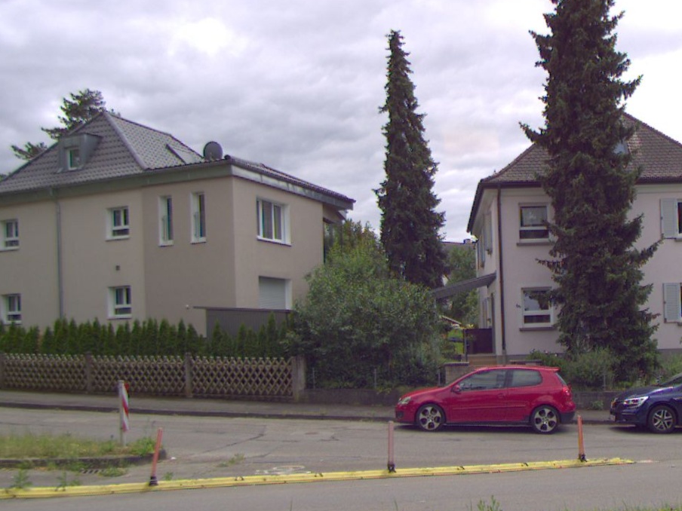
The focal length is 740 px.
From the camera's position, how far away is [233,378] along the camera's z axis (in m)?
21.8

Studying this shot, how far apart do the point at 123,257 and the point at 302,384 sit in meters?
11.0

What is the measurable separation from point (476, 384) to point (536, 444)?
3.88 m

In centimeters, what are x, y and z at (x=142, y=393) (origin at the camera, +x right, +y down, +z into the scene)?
(-541, 371, 2159)

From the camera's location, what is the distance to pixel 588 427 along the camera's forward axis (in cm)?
1500

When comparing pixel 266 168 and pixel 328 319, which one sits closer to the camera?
pixel 328 319

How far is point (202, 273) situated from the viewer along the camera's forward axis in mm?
27359

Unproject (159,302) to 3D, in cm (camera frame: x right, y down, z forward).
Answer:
(-638, 170, 2821)

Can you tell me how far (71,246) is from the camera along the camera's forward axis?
99.9 feet

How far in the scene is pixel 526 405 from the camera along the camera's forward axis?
1596cm

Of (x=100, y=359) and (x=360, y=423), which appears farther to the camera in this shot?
(x=100, y=359)

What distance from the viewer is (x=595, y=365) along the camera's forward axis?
19495mm

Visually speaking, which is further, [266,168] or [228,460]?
[266,168]

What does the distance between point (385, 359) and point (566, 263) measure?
6.17 metres

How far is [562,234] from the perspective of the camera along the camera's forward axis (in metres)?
21.2

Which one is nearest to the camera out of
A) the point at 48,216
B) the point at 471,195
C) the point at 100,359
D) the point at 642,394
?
the point at 642,394

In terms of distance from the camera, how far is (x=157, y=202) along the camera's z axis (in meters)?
28.8

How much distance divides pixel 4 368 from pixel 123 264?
5.68 m

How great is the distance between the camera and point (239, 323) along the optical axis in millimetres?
22256

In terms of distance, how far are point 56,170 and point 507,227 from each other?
17.3 metres

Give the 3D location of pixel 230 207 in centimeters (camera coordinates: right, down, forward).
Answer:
(-370, -154, 2707)

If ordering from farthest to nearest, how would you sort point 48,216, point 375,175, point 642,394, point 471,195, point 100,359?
point 375,175, point 48,216, point 471,195, point 100,359, point 642,394

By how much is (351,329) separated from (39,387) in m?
9.52
